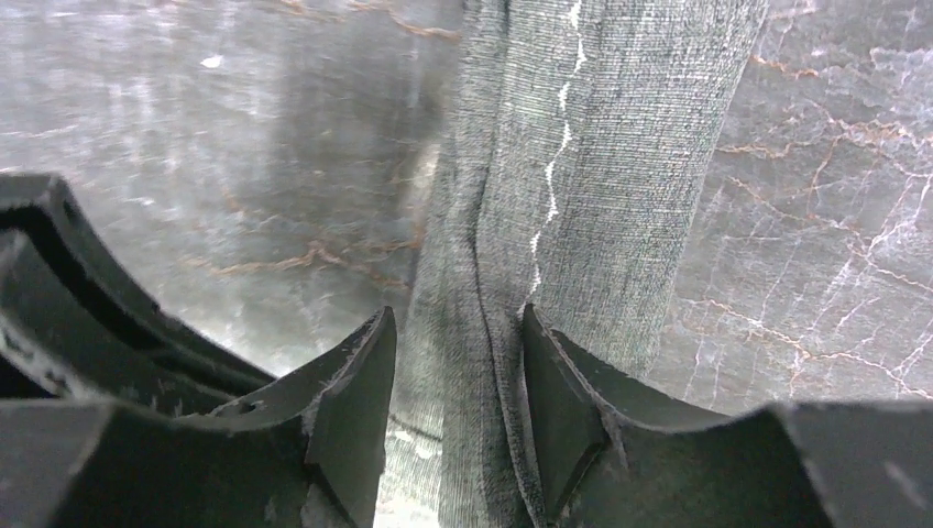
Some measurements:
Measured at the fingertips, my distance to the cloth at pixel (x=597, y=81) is 88 millimetres.
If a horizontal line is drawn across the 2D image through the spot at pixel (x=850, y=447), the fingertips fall above it.
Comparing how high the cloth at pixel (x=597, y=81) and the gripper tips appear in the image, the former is higher.
